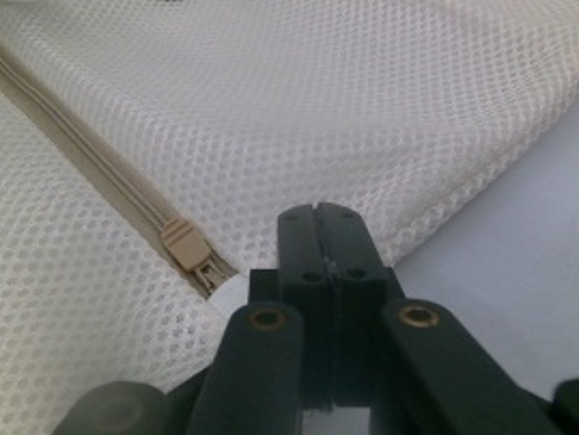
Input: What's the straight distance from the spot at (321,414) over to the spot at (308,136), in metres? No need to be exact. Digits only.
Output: 0.09
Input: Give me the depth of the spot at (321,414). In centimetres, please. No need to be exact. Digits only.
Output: 11
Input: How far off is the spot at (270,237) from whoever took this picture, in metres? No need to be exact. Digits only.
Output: 0.12
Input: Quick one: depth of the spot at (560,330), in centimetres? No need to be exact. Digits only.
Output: 13
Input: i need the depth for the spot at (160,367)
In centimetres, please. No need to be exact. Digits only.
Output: 9
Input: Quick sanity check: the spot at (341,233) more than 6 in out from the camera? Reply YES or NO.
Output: NO
